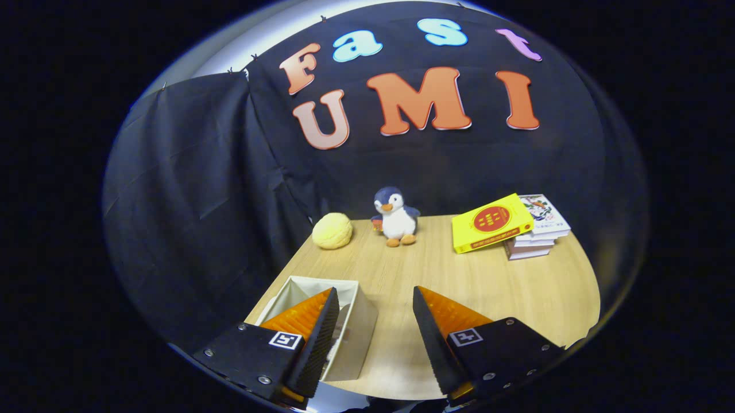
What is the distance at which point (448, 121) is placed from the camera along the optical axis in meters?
0.586

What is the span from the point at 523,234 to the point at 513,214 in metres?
0.078

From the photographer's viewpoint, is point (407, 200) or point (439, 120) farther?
point (407, 200)

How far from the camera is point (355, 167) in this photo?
85.5 cm

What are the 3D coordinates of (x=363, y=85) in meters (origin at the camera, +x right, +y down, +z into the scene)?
(-0.046, -0.602, 0.598)

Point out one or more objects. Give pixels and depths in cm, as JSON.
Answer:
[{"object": "box", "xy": [351, 327], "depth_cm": 26.8}, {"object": "penguin", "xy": [395, 217], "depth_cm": 63.2}, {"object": "yellow ball", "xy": [332, 231], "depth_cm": 67.3}, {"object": "yellow book", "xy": [491, 222], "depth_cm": 50.1}, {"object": "table", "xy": [517, 287], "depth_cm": 35.0}]

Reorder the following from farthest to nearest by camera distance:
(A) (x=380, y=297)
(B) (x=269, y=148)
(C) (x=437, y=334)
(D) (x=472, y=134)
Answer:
1. (B) (x=269, y=148)
2. (D) (x=472, y=134)
3. (A) (x=380, y=297)
4. (C) (x=437, y=334)

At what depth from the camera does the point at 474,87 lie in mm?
456

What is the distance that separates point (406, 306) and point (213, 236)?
0.911 meters

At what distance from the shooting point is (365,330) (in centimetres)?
32.7

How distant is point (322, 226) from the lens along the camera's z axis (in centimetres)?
67.7

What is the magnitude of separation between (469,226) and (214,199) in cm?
110.9

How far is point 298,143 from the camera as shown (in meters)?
0.885

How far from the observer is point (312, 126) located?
795 mm

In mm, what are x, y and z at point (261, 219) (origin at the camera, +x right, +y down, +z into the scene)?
(-667, 40, 974)

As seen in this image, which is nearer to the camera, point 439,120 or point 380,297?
point 380,297

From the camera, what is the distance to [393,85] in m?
0.561

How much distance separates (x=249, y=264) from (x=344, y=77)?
3.853 ft
